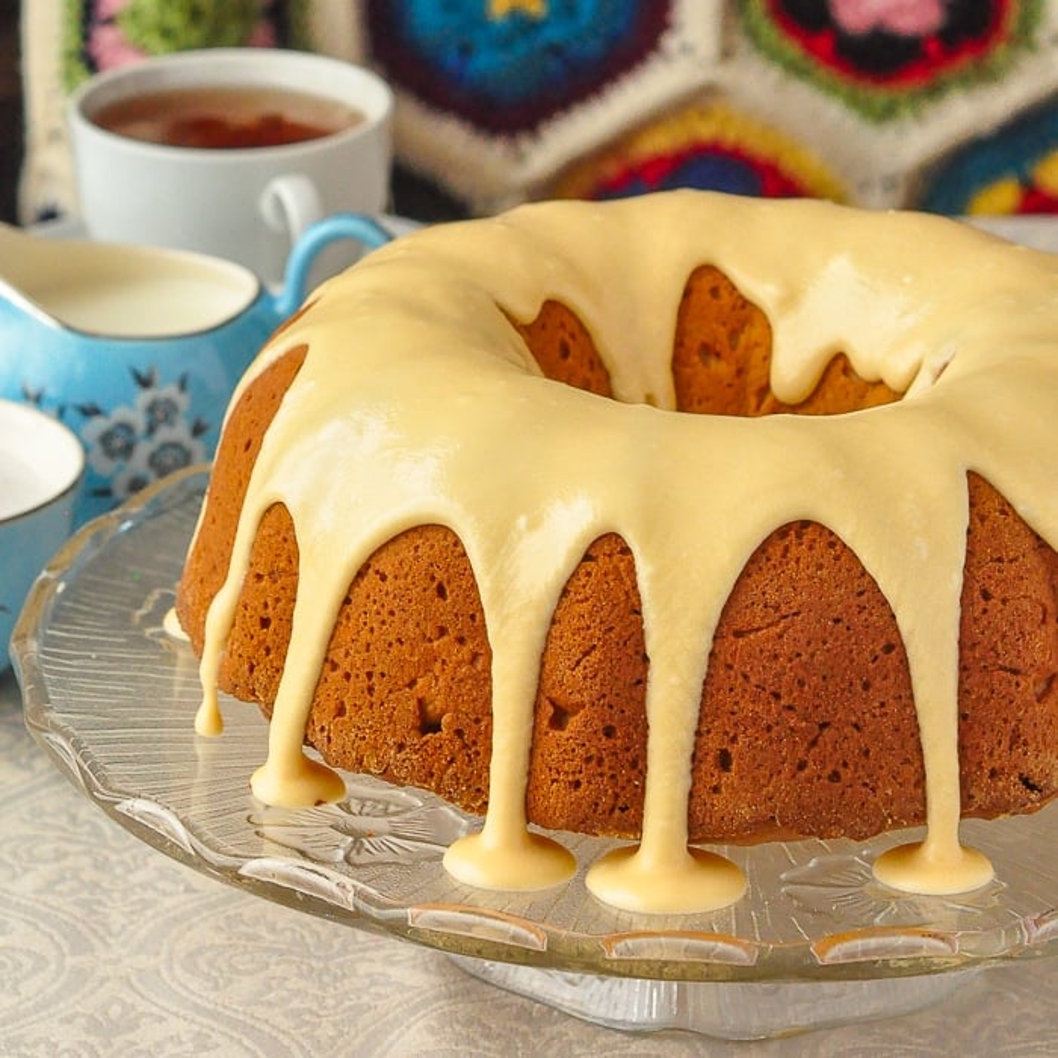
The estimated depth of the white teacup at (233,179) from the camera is 0.86m.
